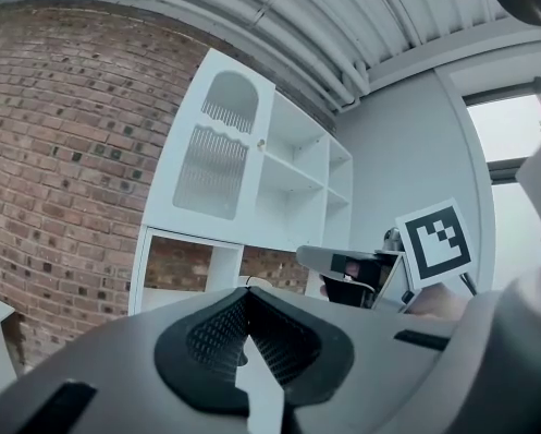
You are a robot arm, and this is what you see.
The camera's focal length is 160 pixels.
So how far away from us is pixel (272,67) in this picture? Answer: Maybe 102.3 centimetres.
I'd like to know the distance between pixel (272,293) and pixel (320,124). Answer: About 159.8 centimetres, straight-line.
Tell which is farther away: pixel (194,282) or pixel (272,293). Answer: Pixel (194,282), I'd say.
